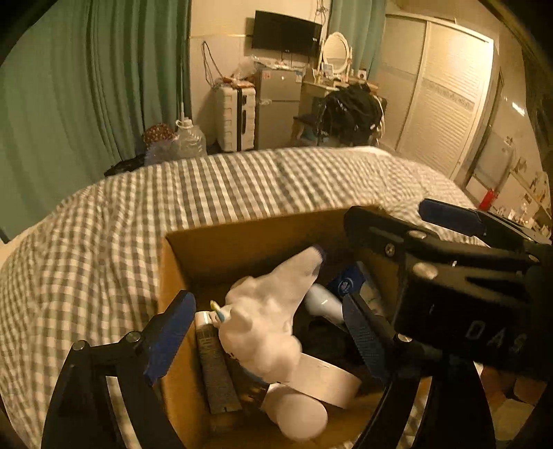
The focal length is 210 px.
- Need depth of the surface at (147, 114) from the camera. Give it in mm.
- Somewhere near 1595 millimeters.
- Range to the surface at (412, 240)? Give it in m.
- Estimated at 0.071 meters.
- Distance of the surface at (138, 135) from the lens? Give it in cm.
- 166.8 centimeters.
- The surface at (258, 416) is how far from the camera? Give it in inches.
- It's roughly 6.3 inches from the lens.
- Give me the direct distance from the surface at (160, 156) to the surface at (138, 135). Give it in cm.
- approx 65.1 centimeters
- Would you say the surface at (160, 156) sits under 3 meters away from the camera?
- Yes.
